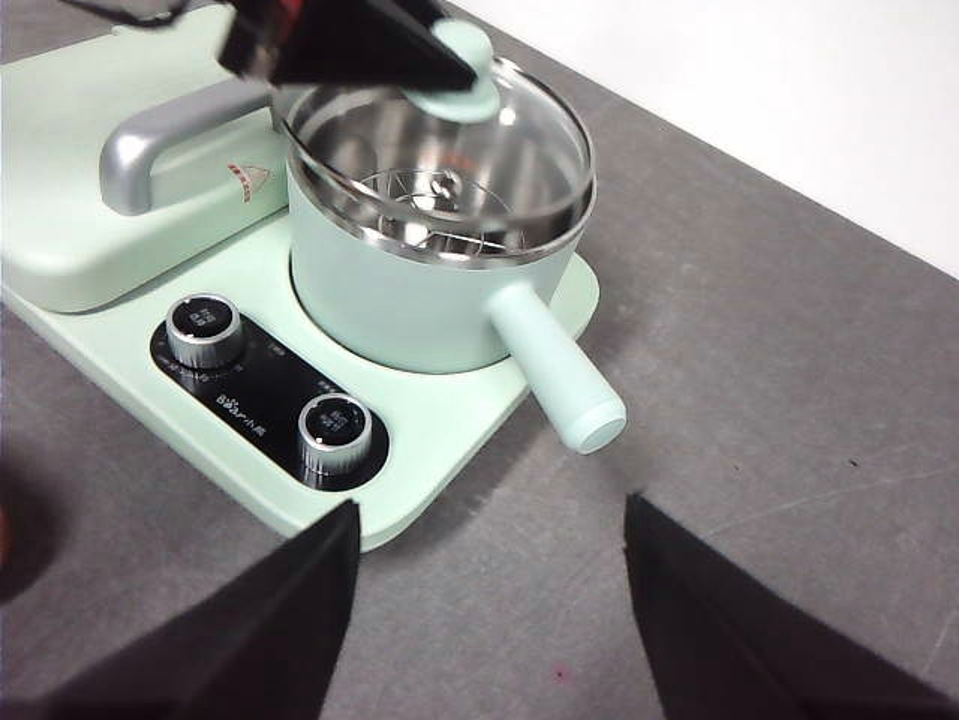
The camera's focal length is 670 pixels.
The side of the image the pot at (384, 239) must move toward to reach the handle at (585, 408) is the right.
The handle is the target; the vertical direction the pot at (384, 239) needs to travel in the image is down.
